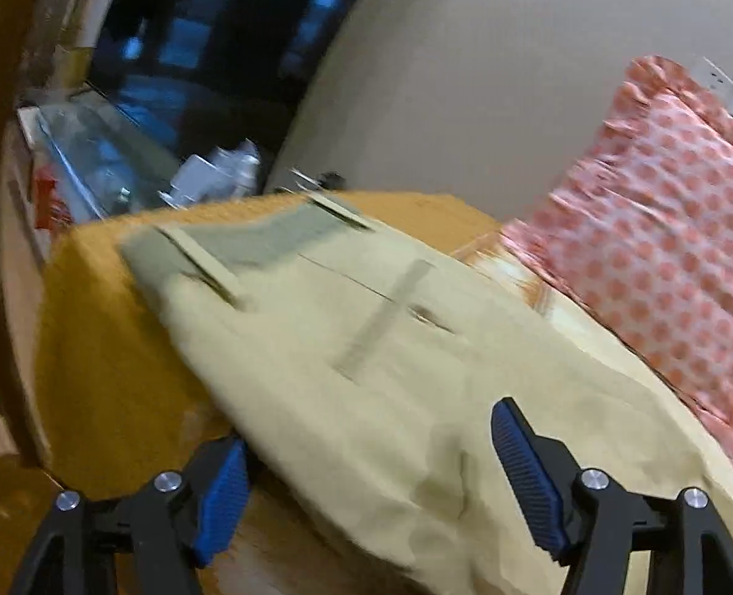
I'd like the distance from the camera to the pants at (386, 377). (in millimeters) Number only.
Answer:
146
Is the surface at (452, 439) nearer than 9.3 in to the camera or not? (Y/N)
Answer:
Y
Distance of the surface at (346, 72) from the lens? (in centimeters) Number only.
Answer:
71.4
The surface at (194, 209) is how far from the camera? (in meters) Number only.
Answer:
0.221
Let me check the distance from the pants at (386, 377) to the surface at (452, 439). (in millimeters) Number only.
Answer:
35
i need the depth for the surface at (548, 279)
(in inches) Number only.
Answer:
18.7
